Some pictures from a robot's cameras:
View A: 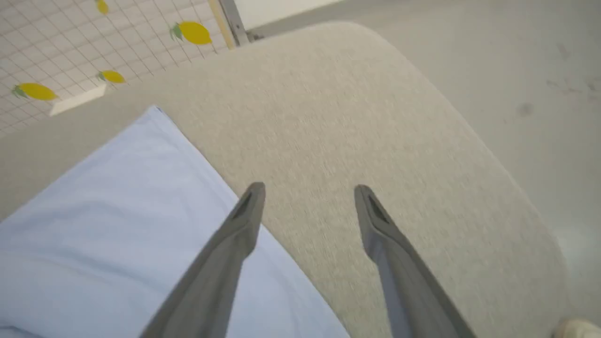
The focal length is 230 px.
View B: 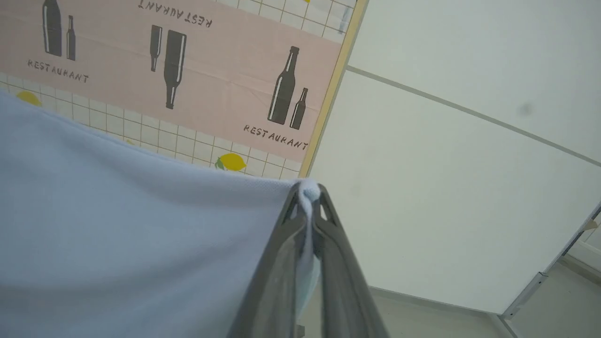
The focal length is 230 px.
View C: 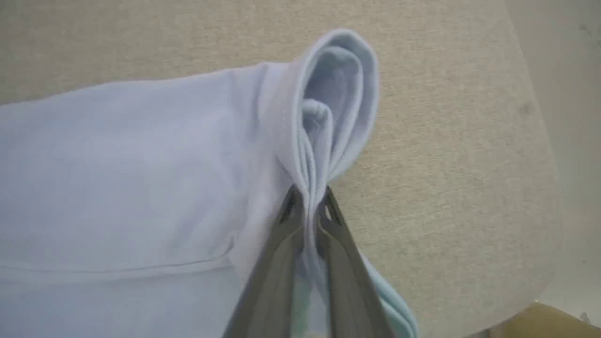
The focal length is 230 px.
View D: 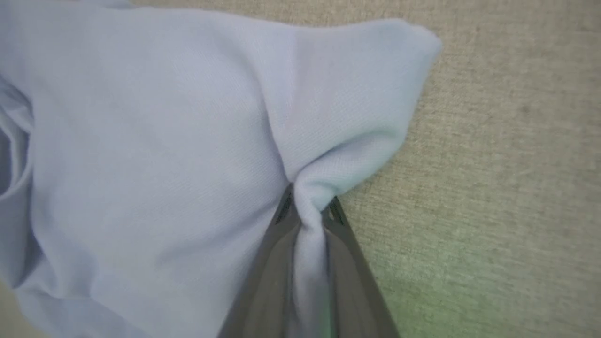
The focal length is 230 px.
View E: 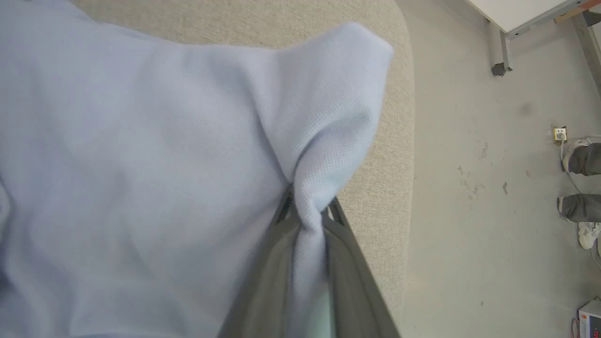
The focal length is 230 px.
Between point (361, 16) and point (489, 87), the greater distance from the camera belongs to point (489, 87).
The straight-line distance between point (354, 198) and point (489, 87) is forty-six inches.
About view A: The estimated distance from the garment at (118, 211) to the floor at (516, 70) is forty-two inches.
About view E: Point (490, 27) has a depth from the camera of forty-two inches.
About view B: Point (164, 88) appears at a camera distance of twenty-three inches.
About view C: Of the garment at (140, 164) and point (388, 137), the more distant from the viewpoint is point (388, 137).
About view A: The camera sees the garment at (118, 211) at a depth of ten inches.
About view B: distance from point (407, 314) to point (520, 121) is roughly thirty-five inches
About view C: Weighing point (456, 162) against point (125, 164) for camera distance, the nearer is point (125, 164).
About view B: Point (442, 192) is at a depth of thirty-three inches.
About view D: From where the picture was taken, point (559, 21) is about three inches away.
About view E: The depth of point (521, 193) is thirty-eight inches.
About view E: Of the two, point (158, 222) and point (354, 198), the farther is point (354, 198).
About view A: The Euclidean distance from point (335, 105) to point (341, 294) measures eight inches.
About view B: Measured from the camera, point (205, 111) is twenty-three inches away.
